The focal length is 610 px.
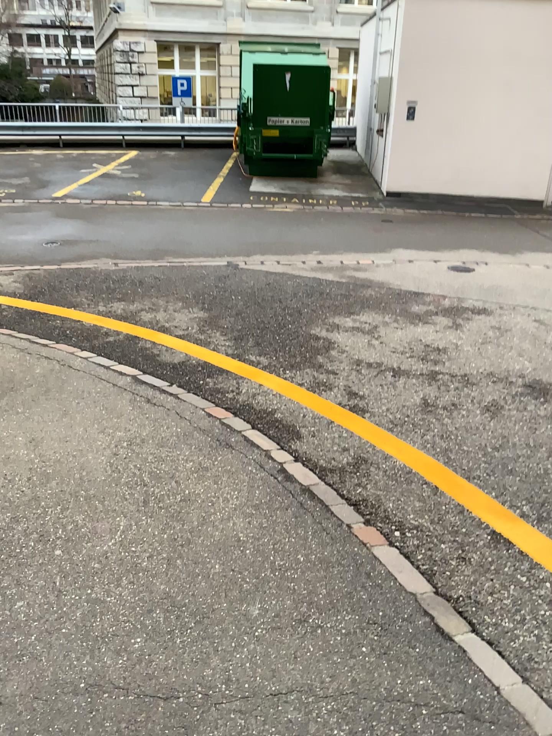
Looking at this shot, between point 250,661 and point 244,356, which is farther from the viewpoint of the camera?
point 244,356

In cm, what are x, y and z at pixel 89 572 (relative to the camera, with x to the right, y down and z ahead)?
(-68, 78, 225)

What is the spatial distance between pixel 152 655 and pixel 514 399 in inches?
106

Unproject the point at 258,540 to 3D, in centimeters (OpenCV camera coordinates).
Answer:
(-6, 72, 245)

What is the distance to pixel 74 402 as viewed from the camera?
11.5 ft

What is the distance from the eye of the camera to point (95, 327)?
4.63 metres

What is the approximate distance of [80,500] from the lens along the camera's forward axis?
2.65 metres

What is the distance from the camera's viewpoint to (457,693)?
6.00ft

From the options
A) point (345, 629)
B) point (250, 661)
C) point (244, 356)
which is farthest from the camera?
point (244, 356)

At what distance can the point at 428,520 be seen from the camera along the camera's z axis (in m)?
2.64

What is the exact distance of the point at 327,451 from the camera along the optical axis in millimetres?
3143

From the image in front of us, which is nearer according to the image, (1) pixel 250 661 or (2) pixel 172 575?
(1) pixel 250 661

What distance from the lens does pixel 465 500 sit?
2.77 m

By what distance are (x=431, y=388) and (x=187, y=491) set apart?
6.07 ft

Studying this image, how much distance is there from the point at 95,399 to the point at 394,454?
1716mm

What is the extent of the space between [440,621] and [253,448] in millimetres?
1300

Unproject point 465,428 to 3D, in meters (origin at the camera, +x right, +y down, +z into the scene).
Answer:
(1.06, 0.38, 3.40)

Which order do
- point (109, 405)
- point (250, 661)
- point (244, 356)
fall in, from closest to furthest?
point (250, 661), point (109, 405), point (244, 356)

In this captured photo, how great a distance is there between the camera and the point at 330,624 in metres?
2.06

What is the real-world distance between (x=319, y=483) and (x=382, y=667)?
1030mm

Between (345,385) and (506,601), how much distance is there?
188 centimetres

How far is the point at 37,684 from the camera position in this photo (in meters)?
1.82
